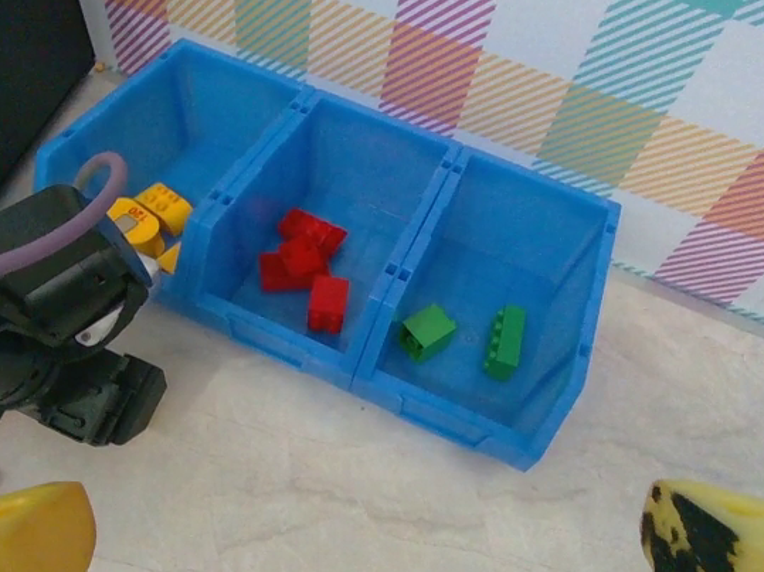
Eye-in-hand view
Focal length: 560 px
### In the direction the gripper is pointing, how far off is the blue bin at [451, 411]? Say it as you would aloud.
Two hundred seventy-four millimetres

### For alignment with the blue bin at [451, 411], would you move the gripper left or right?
Right

